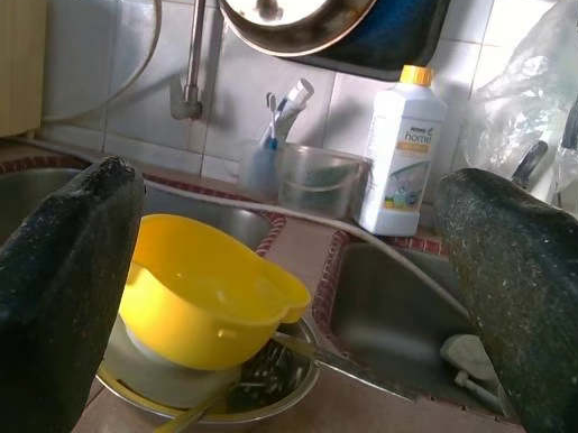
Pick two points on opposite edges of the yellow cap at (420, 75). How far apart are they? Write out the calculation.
Actual span ≈ 3.7 cm
Edge pixels: (402, 72), (432, 77)
Apparent span = √((432 - 402)² + (77 - 72)²) = 30 px
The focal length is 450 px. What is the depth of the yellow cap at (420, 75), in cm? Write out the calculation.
Distance from the camera = focal length × actual span / apparent span = 450 × 3.7 / 30 = 55.5 cm
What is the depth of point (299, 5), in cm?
59.4
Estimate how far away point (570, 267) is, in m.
0.064
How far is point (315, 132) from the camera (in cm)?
69.5
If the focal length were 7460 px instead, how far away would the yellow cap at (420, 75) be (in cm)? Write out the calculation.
Distance from the camera = focal length × actual span / apparent span = 7460 × 3.7 / 30 = 920.1 cm
